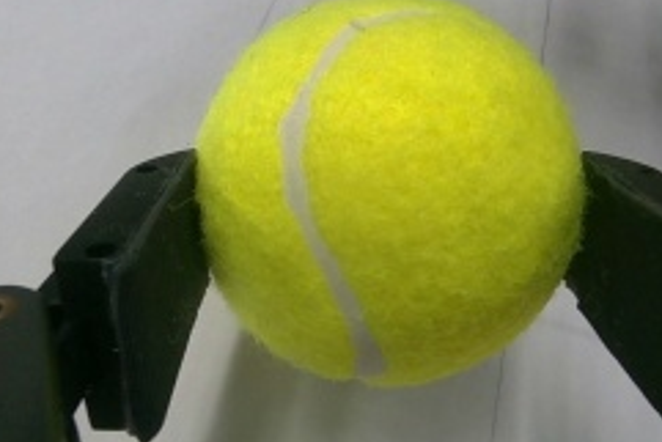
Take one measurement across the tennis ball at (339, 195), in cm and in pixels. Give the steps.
True size ~ 5.3 cm
Endpoints: (204, 215), (579, 161)
Apparent size = sqrt((579 - 204)**2 + (215 - 161)**2) = 379 px
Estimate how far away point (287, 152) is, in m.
0.071
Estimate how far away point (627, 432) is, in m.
0.146
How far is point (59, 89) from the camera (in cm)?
16.6
